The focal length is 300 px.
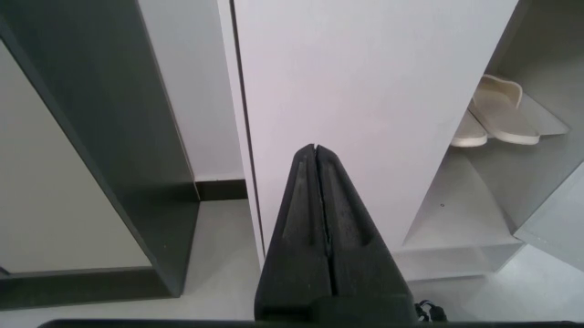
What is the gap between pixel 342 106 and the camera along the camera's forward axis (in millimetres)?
308

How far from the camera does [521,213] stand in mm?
536

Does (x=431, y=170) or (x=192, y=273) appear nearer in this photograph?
(x=431, y=170)

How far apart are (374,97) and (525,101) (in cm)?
37.0

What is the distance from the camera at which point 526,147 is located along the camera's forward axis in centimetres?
53.3

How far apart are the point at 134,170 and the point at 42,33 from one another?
0.21 meters

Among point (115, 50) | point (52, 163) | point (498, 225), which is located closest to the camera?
point (52, 163)

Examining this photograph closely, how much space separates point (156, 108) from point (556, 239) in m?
0.73

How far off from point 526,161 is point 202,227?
0.69 metres

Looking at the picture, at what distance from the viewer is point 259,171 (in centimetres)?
36.2

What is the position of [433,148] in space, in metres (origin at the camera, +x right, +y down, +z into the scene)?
(0.175, -0.024, 0.364)

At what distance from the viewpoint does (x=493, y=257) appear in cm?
61.5

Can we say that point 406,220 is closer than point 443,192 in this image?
Yes

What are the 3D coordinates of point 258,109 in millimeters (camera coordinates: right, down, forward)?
(-30, -58, 300)

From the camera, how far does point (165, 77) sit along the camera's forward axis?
0.57 metres

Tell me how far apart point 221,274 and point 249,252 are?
0.255 feet

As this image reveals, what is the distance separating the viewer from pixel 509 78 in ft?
1.86

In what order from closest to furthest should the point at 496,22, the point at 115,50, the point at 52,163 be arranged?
the point at 496,22
the point at 52,163
the point at 115,50

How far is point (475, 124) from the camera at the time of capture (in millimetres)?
438

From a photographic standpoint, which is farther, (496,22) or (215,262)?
(215,262)

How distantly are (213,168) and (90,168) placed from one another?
39.5 centimetres

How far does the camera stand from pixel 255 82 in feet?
0.92

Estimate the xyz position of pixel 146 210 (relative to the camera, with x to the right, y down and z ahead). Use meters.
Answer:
(-0.227, 0.066, 0.479)
